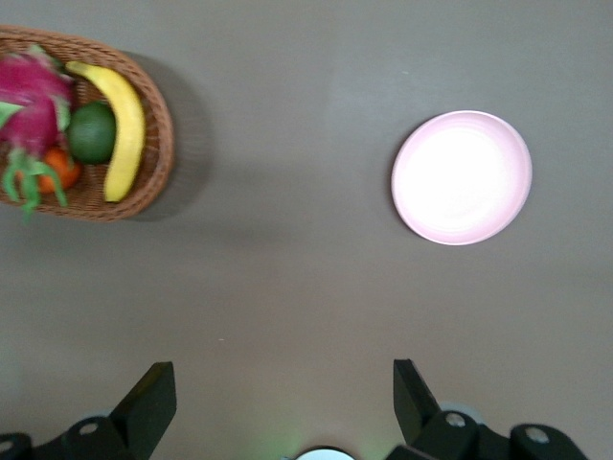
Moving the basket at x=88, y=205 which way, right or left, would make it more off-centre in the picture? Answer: left
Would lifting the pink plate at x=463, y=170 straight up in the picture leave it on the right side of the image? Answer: yes
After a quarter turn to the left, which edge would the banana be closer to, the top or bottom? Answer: bottom
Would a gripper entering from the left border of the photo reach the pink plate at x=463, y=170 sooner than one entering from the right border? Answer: no
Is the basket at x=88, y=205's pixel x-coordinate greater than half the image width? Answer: no
